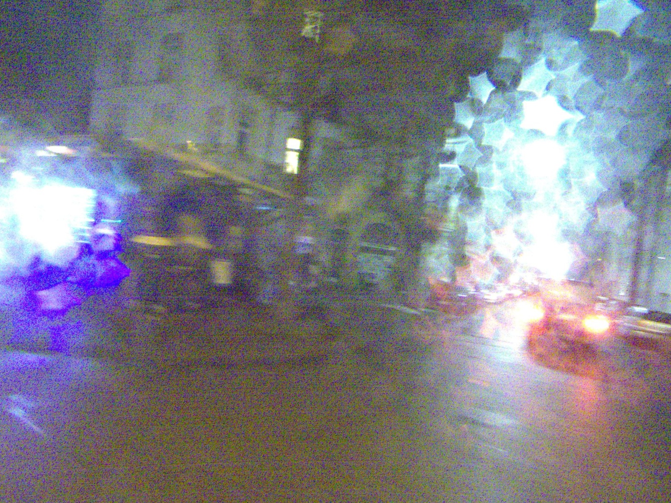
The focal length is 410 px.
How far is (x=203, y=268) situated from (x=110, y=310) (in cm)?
169

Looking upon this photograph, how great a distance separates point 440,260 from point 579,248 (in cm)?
2044

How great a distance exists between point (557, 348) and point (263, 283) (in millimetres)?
8121

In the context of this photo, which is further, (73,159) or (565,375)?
(73,159)

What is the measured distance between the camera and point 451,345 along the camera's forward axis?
9578mm

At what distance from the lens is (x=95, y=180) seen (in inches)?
311

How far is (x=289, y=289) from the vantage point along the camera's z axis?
25.8ft

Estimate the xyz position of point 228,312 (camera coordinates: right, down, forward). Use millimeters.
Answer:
(-2104, 1170, 8162)

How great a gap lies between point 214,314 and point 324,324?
2225 millimetres

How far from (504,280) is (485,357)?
74.0 meters

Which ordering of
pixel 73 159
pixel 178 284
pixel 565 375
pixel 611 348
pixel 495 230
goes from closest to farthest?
pixel 178 284 → pixel 565 375 → pixel 73 159 → pixel 611 348 → pixel 495 230

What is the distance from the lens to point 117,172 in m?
7.76

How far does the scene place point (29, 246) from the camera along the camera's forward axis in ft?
29.6

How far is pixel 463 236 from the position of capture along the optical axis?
38193 mm

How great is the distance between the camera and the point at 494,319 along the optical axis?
17738 mm

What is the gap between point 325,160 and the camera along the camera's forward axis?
24.5 feet

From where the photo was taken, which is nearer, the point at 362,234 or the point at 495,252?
the point at 362,234

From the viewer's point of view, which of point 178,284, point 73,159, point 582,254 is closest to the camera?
point 178,284

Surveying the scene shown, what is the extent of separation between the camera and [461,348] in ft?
30.5

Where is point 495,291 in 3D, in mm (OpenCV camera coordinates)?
(11064, 2624, 28364)

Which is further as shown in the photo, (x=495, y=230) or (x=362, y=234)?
(x=495, y=230)

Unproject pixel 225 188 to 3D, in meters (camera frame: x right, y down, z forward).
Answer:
(-2.54, -1.40, 9.68)

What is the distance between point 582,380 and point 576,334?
146 inches
